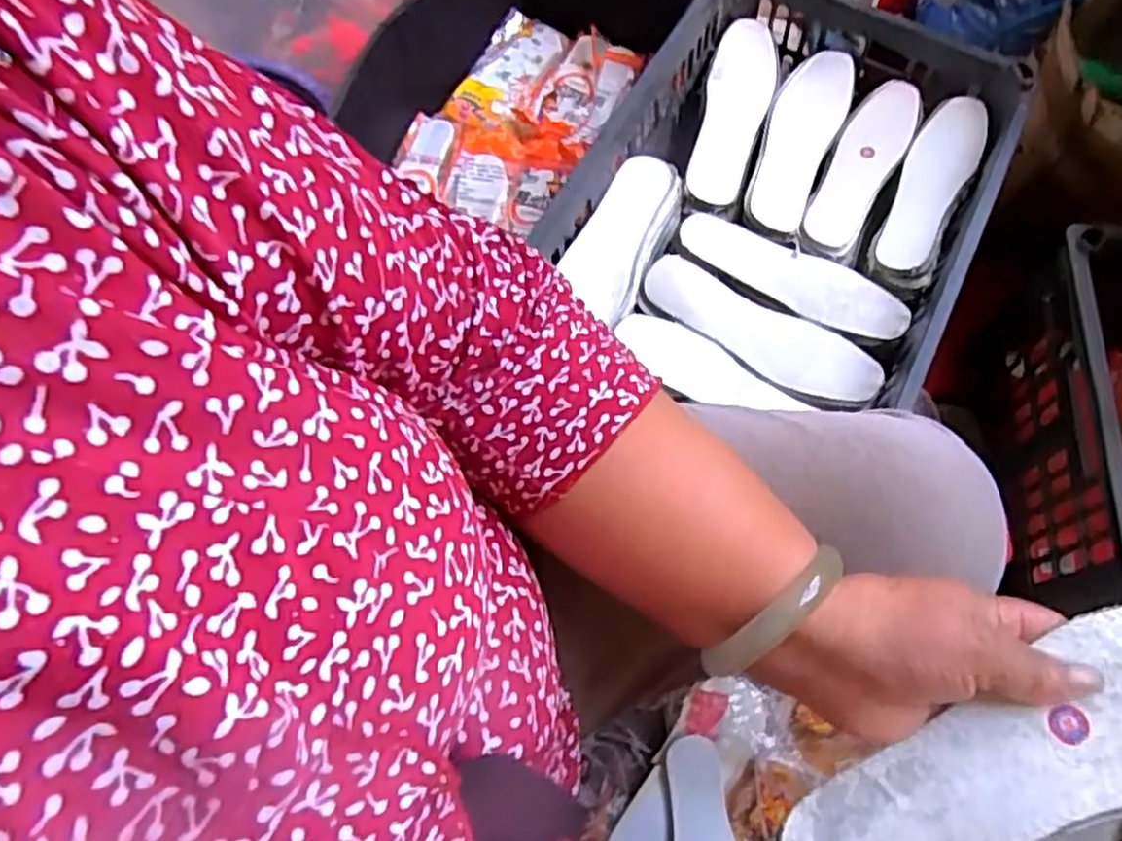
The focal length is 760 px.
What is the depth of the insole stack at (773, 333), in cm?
68.6
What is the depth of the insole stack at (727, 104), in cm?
78.8
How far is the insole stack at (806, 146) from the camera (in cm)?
80.1
